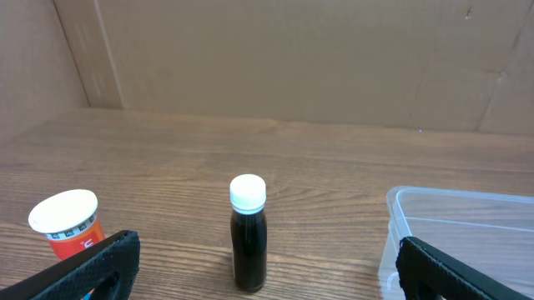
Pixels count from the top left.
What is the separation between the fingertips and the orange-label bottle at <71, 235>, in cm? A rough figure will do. 15cm
